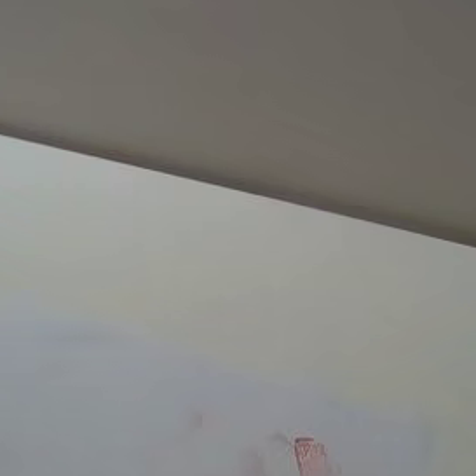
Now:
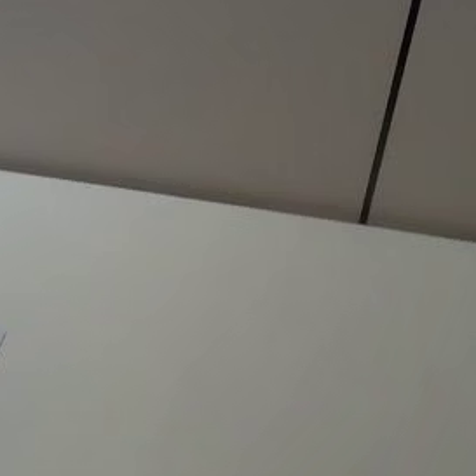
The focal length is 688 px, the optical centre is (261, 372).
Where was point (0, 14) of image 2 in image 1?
[395, 70]
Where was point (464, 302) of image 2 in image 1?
out of view
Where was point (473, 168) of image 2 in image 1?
out of view
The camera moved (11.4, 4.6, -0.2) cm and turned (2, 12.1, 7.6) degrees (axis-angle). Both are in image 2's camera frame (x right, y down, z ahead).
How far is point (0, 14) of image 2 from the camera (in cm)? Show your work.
In image 1: (395, 70)
Lens distortion: too large to triangulate
Depth by eye ≈ 36.8 cm
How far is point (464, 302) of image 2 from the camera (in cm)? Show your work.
In image 1: out of view, so can't triangulate
Depth by eye ≈ 38.1 cm
